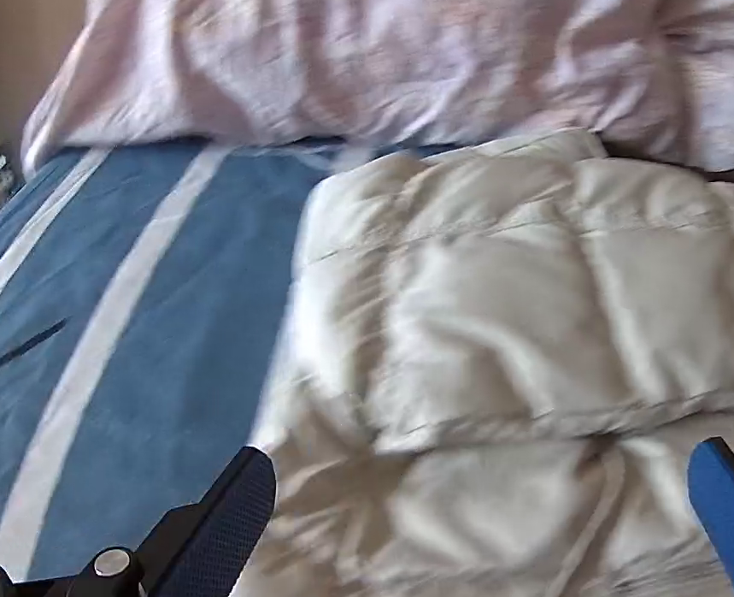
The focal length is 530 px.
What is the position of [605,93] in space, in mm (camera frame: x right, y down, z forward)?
(191, -173, 380)

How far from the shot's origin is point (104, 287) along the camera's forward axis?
0.34 meters

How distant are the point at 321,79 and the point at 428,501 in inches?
13.31

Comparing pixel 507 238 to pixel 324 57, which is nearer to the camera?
pixel 507 238

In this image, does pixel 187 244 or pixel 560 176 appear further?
pixel 187 244

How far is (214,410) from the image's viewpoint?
270 mm

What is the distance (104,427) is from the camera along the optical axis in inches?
10.23

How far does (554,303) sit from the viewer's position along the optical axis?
217mm

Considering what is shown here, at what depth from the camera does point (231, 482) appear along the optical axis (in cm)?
9.9

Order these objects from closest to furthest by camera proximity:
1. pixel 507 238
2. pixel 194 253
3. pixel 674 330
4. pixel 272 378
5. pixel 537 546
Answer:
pixel 537 546 → pixel 674 330 → pixel 507 238 → pixel 272 378 → pixel 194 253

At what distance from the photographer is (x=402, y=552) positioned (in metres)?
0.18

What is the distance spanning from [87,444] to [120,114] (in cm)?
32.8

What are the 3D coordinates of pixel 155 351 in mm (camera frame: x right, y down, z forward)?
(-128, 30, 297)

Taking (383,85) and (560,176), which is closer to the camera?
(560,176)

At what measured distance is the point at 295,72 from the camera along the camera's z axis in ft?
1.32

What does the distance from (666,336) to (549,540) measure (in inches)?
3.96

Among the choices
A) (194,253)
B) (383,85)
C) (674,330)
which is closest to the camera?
(674,330)

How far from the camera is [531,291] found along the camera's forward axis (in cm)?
22.4

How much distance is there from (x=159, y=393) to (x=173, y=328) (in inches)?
1.87

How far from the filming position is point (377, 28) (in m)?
0.38

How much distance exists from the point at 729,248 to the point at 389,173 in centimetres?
19.2

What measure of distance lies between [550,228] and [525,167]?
0.05m

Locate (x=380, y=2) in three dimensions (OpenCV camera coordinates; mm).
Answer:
(0, -237, 376)
